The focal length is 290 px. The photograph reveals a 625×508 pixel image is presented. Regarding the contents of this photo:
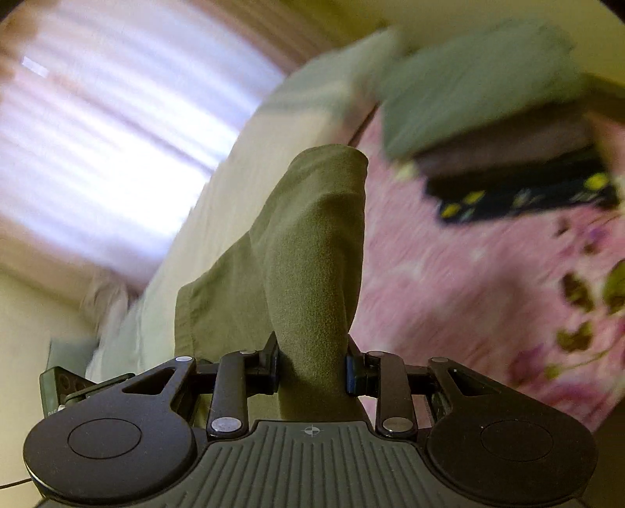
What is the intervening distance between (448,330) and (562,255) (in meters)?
0.197

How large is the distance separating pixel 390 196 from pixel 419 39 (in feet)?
1.599

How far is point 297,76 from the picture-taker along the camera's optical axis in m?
0.947

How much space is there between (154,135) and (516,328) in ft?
6.073

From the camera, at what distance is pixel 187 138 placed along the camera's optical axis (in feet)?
4.953

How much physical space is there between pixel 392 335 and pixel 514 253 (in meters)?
0.225

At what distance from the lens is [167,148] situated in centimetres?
148.8

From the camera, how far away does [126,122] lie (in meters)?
1.284

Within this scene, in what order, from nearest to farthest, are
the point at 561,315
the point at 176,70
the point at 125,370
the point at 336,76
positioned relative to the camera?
the point at 561,315 → the point at 336,76 → the point at 125,370 → the point at 176,70

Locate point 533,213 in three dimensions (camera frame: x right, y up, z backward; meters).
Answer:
(0.318, 0.081, -0.326)

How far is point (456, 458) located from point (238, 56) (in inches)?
73.76

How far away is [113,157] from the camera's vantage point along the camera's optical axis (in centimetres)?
135.7

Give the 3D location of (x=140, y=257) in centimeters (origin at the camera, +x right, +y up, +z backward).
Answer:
(-119.1, 8.5, -176.4)

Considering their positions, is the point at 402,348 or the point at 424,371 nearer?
the point at 424,371

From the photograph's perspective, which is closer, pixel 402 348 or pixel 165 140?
pixel 402 348

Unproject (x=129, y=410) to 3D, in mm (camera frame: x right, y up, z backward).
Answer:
(-45, -34, -55)

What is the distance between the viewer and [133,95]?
1211mm

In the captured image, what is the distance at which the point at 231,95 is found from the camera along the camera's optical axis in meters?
1.461

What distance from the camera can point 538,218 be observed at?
12.59 inches

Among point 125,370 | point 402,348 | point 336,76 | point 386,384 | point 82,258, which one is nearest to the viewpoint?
point 386,384

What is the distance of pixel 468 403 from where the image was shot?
6.1 cm

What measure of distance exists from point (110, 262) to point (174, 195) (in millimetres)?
676

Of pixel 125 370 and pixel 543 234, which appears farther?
pixel 125 370
